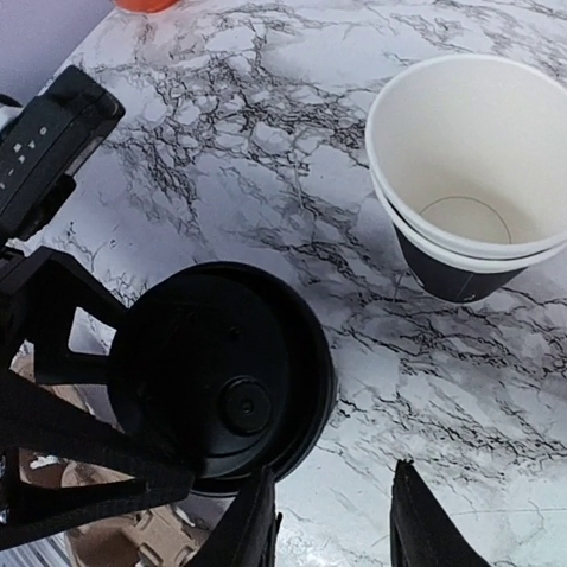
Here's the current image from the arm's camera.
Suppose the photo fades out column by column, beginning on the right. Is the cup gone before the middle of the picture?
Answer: yes
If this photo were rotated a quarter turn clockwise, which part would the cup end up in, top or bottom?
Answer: bottom
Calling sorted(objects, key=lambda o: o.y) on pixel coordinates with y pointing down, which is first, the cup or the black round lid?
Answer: the cup
